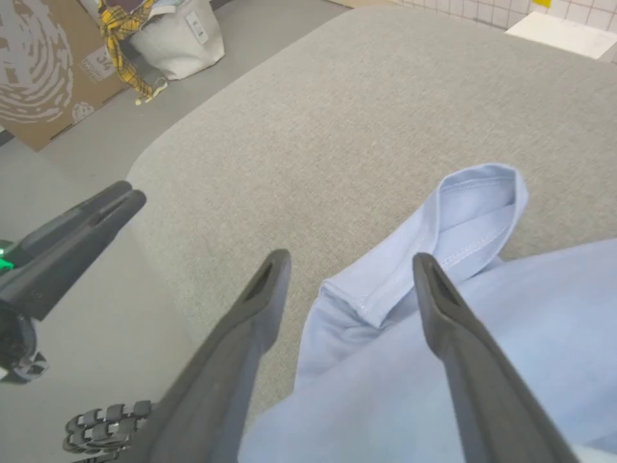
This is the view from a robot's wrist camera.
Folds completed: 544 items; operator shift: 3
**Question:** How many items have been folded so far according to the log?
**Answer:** 544 items

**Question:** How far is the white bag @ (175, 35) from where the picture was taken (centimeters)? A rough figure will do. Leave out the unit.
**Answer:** 123

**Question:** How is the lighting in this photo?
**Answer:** Bright and fairly even

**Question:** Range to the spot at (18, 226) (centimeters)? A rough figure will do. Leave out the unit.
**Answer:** 119

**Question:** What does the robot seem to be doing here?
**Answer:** It seems to be handling or folding a piece of light blue cloth on a table.

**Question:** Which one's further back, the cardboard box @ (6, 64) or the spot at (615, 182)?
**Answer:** cardboard box @ (6, 64)

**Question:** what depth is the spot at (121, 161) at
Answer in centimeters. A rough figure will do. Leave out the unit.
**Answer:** 120

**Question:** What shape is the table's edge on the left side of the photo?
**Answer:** The table's edge is a smooth, rounded curve.

